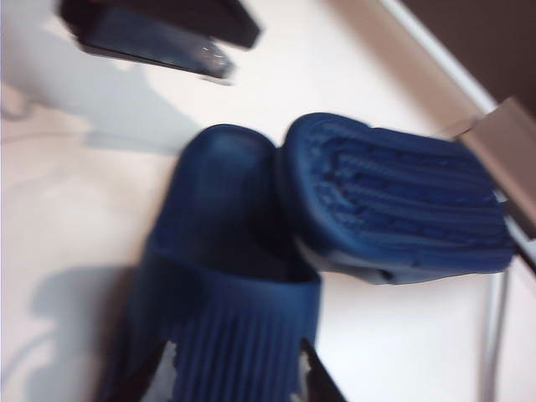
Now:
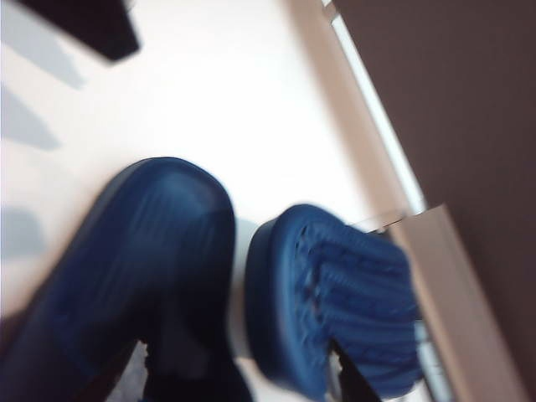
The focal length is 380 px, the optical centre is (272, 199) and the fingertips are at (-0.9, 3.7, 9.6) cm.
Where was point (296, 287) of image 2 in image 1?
[312, 171]
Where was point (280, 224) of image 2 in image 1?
[291, 130]
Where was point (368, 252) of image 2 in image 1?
[408, 147]
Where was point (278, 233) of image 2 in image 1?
[291, 138]
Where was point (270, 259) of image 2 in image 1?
[287, 156]
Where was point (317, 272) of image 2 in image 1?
[335, 160]
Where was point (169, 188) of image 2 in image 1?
[221, 150]
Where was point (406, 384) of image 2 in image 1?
[494, 258]
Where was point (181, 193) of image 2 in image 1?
[233, 151]
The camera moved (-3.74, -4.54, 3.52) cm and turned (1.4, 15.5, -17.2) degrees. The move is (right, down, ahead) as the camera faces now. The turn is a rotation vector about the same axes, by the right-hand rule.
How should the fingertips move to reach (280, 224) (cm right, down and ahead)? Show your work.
Same point in image 1: (291, 130)
Lens distortion: small
Corrected for the turn = (291, 130) rotated by (-1.4, -15.5, 17.2) degrees = (207, 132)
Parallax in y = 132 − 224 = -92 px
Pixels from centre = 132 − 199 = -67 px
Depth = (focal length × move down − pixels from centre × move ahead) ÷ parallax = (380 × (-4.54) − (-67) × 3.52) ÷ (-92) = (-1725.2 − (-235.84)) ÷ (-92) = -1489.36 ÷ (-92) = 16.2 cm
Right of the camera = (x − centre x) × depth ÷ focal length = (280 − 272) × 16.2 ÷ 380 = 0.3 cm
Down from the camera = (y − centre y) × depth ÷ focal length = (224 − 199) × 16.2 ÷ 380 = 1.1 cm
Offset = (right, down, depth) − fingertips = (0.3, 1.1, 16.2) − (-0.9, 3.7, 9.6) = (1.2, -2.6, 6.6) cm
Between the fingers? no
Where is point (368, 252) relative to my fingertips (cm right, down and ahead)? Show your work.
Same point in image 1: (408, 147)
Lens distortion: small
Corrected for the turn = (408, 147) rotated by (-1.4, -15.5, 17.2) degrees = (308, 184)
Parallax in y = 184 − 252 = -68 px
Pixels from centre = 184 − 199 = -15 px
Depth = (focal length × move down − pixels from centre × move ahead) ÷ parallax = (380 × (-4.54) − (-15) × 3.52) ÷ (-68) = (-1725.2 − (-52.8)) ÷ (-68) = -1672.4 ÷ (-68) = 24.6 cm
Right of the camera = (x − centre x) × depth ÷ focal length = (368 − 272) × 24.6 ÷ 380 = 6.2 cm
Down from the camera = (y − centre y) × depth ÷ focal length = (252 − 199) × 24.6 ÷ 380 = 3.4 cm
Offset = (right, down, depth) − fingertips = (6.2, 3.4, 24.6) − (-0.9, 3.7, 9.6) = (7.1, -0.3, 15.0) cm
Between the fingers? no
